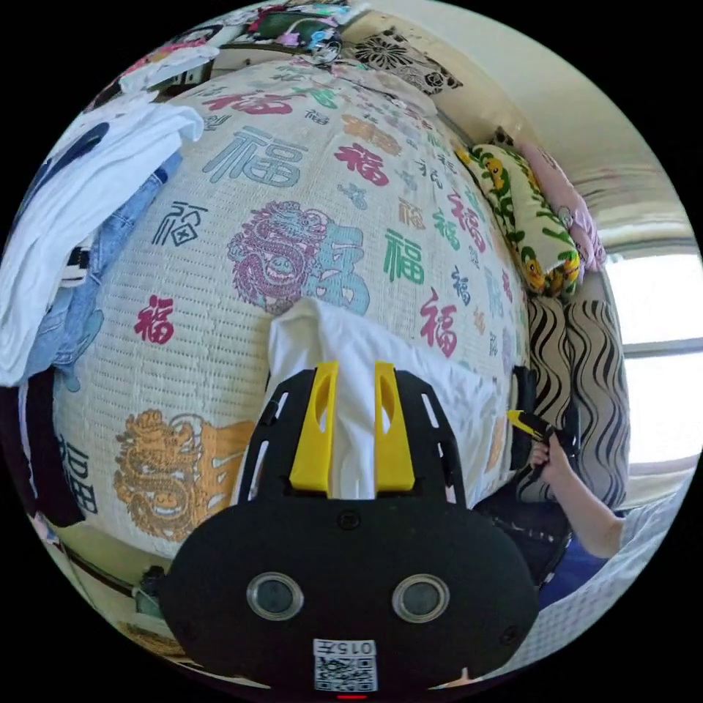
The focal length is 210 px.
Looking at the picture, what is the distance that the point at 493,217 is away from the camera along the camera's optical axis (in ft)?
2.120

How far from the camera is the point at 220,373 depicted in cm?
17.1

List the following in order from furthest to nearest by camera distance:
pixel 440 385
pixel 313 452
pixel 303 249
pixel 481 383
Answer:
pixel 481 383
pixel 440 385
pixel 303 249
pixel 313 452

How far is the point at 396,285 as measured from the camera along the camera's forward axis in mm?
281

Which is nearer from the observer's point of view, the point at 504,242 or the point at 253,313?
the point at 253,313

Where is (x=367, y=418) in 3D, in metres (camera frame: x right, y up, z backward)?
(0.015, -0.065, -0.220)

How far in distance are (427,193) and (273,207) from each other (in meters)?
0.365

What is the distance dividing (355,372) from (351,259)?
0.473 ft

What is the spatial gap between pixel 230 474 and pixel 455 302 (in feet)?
1.417

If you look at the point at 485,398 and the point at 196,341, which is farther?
the point at 485,398

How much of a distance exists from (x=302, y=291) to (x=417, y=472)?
200 mm

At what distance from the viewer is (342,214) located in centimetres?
24.2

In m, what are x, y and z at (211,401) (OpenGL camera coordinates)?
(-0.136, -0.041, -0.166)

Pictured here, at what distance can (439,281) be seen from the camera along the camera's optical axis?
1.090 feet

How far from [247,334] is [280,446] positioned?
14.5 centimetres

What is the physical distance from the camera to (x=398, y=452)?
7.0cm

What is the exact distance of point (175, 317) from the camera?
144 mm

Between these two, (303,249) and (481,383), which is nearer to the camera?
(303,249)

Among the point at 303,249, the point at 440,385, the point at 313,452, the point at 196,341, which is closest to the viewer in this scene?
the point at 313,452

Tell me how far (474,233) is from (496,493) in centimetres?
96.2

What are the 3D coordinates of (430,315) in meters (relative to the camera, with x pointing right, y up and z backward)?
(0.122, 0.069, -0.311)

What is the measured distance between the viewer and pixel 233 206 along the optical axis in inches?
6.66

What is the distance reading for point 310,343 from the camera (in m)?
0.204
